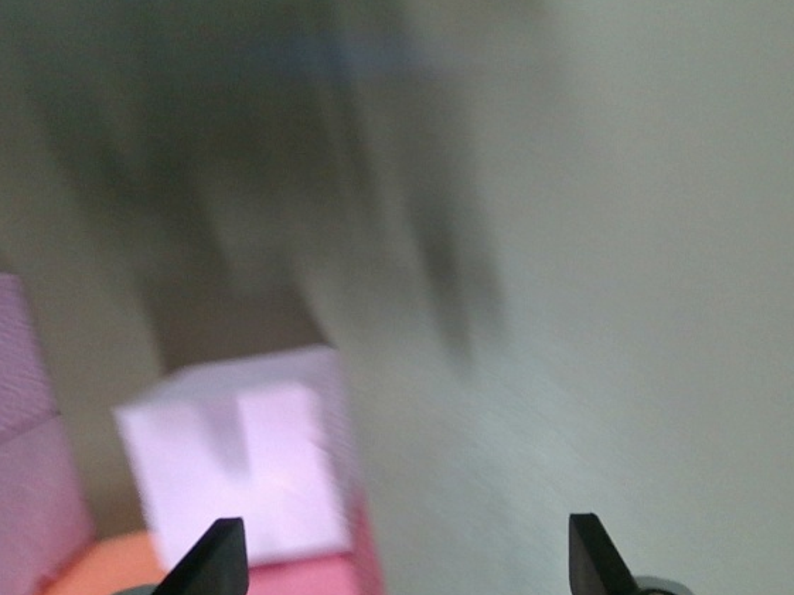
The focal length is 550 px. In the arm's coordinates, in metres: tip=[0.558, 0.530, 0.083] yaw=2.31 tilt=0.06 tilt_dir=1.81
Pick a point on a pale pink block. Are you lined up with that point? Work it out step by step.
Pale pink block: pixel (40, 522)
Where the gripper would land: (408, 426)
Offset right in the picture ≈ -0.152 m
Offset up in the picture ≈ -0.028 m
Picture right, in the arm's axes = (cos(yaw), sin(yaw)) = (cos(2.31), sin(2.31)) = (-0.674, 0.739)
Picture up, in the arm's axes = (-sin(yaw), cos(yaw)) = (-0.739, -0.674)
Move = offset right × picture right + offset up × picture up = -0.152 × (-0.674, 0.739) + (-0.028) × (-0.739, -0.674) = (0.123, -0.093) m
Target = tip + move = (0.558, 0.530) + (0.123, -0.093) = (0.681, 0.437) m
Distance to move = √(0.123² + (-0.093)²) = 0.154 m
Lined up (within 0.02 m)? 0.154 ≥ 0.02, so no
